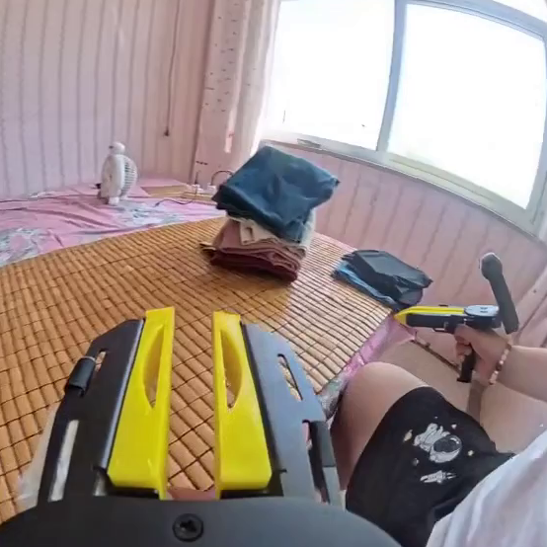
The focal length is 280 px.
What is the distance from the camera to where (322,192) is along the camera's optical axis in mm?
879

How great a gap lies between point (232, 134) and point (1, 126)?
5.907 ft

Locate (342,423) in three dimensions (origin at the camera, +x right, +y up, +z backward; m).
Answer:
(0.157, -0.300, -0.527)

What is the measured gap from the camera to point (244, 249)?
2.725 ft

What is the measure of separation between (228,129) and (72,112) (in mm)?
1276

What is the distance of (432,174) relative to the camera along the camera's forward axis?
5.642ft

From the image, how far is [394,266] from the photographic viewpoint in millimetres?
1169

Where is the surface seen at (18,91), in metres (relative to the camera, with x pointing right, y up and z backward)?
(-1.563, 1.339, -1.105)

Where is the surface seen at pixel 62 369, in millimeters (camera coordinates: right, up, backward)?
(-388, -177, -394)

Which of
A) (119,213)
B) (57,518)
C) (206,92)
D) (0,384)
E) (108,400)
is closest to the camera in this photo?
(57,518)

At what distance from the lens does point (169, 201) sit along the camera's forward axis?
149.3 cm

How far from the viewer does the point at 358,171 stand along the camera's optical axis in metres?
1.825

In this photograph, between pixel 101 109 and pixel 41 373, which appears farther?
pixel 101 109

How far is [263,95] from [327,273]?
5.286ft

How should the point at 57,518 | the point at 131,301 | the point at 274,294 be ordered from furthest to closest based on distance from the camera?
the point at 274,294
the point at 131,301
the point at 57,518

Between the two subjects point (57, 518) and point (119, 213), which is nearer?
point (57, 518)

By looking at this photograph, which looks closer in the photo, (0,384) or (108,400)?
(108,400)

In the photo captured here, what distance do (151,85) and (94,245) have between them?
1818 mm

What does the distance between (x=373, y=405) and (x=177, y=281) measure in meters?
0.595

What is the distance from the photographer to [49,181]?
5.120 ft

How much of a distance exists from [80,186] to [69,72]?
0.890m

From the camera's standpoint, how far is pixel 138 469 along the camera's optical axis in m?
0.050

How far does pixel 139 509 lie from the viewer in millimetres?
38
